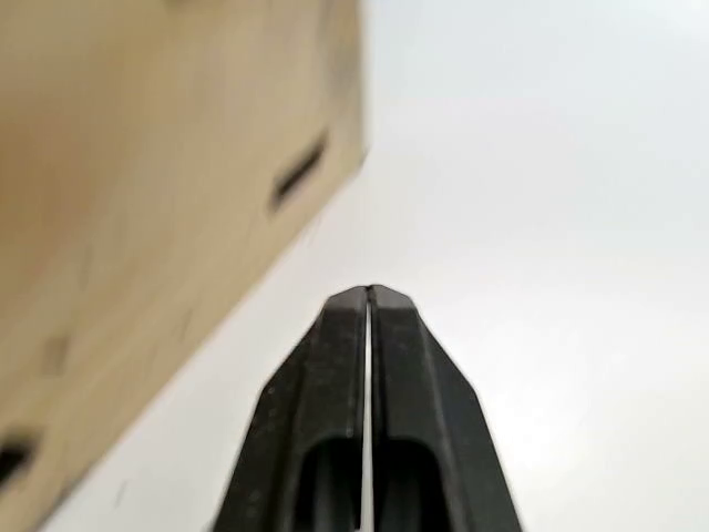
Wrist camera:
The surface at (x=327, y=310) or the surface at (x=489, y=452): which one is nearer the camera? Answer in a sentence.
In the comparison between the surface at (x=327, y=310) and the surface at (x=489, y=452), the closer to the camera is the surface at (x=489, y=452).
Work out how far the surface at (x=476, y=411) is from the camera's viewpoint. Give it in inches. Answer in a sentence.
Along the camera's viewing axis, the surface at (x=476, y=411) is 2.3 in out.
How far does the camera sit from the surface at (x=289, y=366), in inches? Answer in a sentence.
Along the camera's viewing axis, the surface at (x=289, y=366) is 2.6 in out.
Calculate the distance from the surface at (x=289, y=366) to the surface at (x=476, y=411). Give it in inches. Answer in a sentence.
Taking depth into account, the surface at (x=289, y=366) and the surface at (x=476, y=411) are 1.4 in apart.
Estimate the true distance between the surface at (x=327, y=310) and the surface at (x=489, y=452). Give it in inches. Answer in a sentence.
The vector from the surface at (x=327, y=310) to the surface at (x=489, y=452) has a length of 1.6 in.
